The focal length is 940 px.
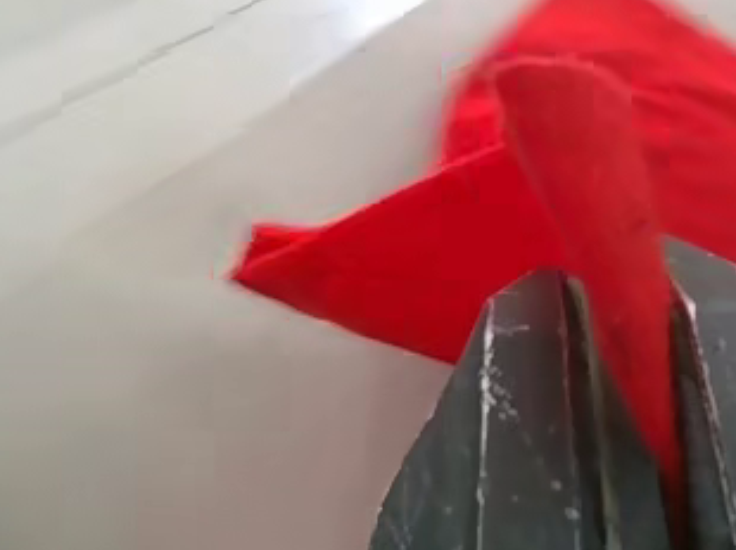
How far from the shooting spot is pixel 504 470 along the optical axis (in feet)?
0.201

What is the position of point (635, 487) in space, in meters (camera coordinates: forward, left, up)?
(0.059, -0.017, -0.014)

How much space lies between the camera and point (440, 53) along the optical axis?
333mm

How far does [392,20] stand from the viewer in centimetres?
34.2

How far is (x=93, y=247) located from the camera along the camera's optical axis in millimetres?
234

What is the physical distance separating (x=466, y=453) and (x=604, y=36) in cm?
31.2

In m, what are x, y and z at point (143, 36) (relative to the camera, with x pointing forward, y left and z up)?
(0.299, 0.068, 0.074)

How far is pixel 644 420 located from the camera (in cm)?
6.3

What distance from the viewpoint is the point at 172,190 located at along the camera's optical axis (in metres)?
0.254

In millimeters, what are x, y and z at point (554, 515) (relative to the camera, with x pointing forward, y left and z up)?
(58, -12, -15)

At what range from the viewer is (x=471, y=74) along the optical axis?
0.328m

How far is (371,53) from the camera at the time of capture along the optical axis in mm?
322

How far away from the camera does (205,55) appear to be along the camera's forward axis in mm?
300
